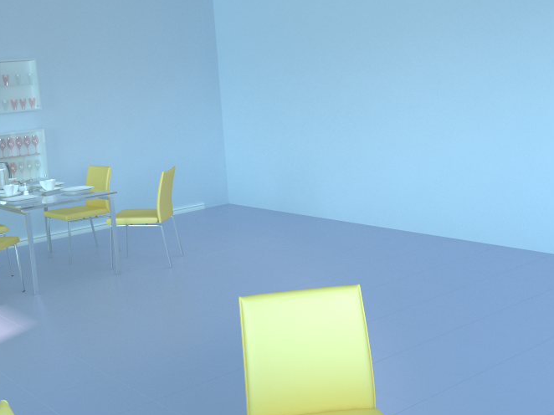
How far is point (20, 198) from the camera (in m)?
5.205
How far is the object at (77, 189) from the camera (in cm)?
547.5
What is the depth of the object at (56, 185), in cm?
588.3
